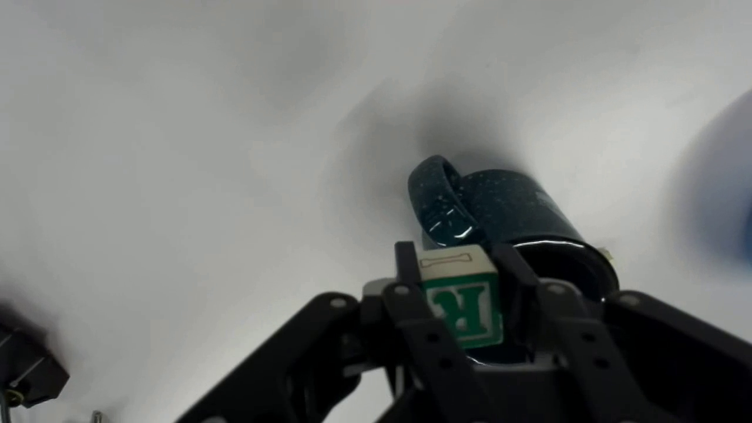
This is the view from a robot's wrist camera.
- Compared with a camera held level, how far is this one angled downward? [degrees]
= 58
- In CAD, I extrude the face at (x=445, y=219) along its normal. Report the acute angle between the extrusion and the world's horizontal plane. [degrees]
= 38
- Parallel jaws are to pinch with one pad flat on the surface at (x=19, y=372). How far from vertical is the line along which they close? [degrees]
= 43
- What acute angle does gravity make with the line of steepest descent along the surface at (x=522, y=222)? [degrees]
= 8
